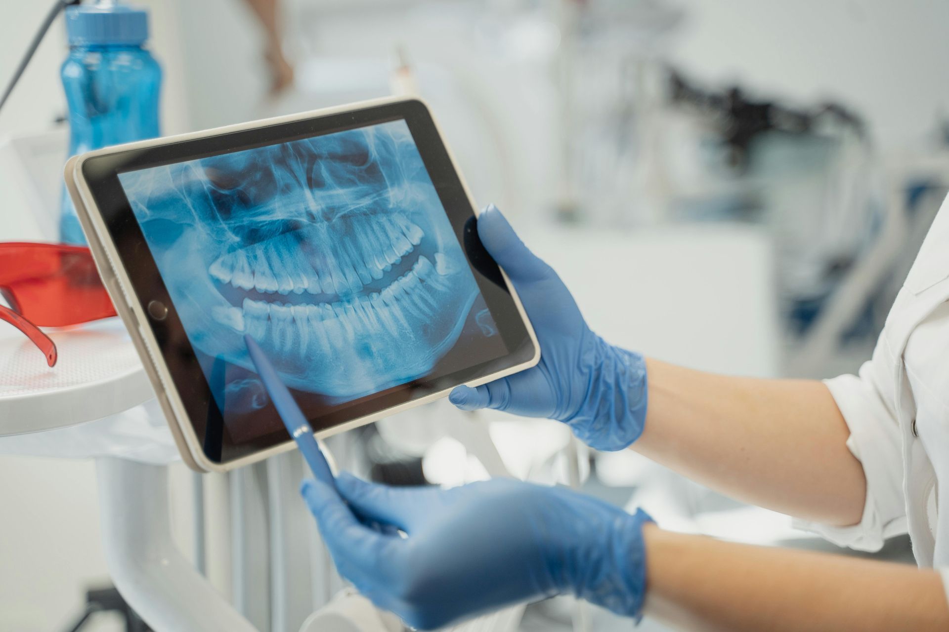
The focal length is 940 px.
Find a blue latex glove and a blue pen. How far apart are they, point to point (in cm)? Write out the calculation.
Blue latex glove: at (565, 356), depth ≈ 61.4 cm
Blue pen: at (291, 415), depth ≈ 45.3 cm
Gap in the image plane ≈ 14.9 cm
Depth gap = 61.4 - 45.3 = 16.1 cm
Distance = sqrt(gap in the image plane^2 + depth gap^2) = sqrt(14.9^2 + 16.1^2) = 21.9 cm
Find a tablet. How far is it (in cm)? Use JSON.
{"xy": [297, 273], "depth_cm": 49.2}
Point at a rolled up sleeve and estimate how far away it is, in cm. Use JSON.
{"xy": [872, 454], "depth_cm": 61.6}
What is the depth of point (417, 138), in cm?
54.9
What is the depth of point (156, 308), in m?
0.45
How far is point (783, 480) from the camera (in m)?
0.62
